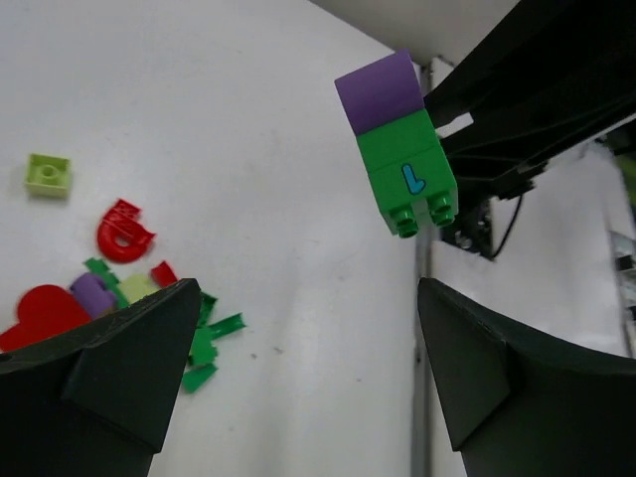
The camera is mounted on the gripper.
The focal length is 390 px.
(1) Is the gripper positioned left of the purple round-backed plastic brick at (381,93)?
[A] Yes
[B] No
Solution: A
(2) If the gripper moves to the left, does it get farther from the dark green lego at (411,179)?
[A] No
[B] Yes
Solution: B
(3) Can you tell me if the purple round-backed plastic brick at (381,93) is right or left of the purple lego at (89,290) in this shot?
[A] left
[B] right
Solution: B
